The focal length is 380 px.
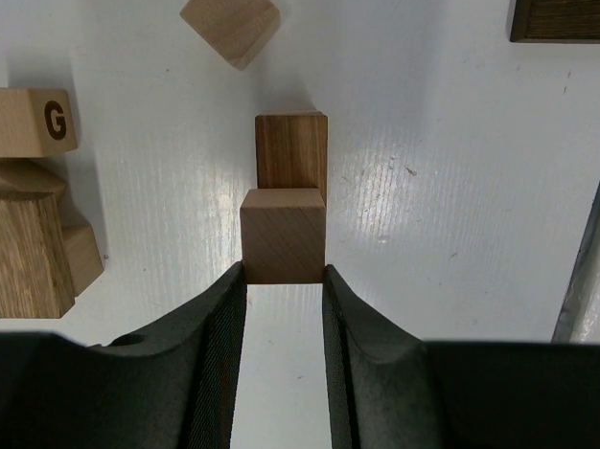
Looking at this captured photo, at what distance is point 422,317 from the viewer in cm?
23.4

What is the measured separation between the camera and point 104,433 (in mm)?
49

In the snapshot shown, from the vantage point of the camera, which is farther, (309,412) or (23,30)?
(309,412)

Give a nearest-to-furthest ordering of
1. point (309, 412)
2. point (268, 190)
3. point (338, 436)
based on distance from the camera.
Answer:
point (338, 436), point (268, 190), point (309, 412)

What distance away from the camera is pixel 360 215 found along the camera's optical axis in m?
0.212

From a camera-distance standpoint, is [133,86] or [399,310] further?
[399,310]

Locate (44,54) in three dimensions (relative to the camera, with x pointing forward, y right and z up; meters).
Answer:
(0.181, -0.124, 0.083)

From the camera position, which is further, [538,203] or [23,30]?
[538,203]

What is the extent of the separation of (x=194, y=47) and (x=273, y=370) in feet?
0.639

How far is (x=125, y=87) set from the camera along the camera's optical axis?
18.7 centimetres

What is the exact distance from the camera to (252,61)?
0.606 ft

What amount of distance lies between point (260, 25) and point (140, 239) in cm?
13.1

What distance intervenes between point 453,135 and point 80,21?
0.194 meters

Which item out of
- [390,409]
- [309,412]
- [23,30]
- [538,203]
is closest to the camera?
[390,409]

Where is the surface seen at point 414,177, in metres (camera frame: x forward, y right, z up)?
(0.205, 0.063, 0.026)

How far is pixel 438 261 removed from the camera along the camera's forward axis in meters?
0.222

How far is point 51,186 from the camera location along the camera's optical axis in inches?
7.59

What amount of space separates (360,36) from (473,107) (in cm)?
6.9

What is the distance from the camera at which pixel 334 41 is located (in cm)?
18.3

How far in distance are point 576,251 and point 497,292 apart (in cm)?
5.1

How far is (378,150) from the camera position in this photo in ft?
0.657

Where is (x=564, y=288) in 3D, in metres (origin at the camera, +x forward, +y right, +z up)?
(0.230, 0.164, -0.040)

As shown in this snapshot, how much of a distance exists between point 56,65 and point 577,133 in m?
0.271
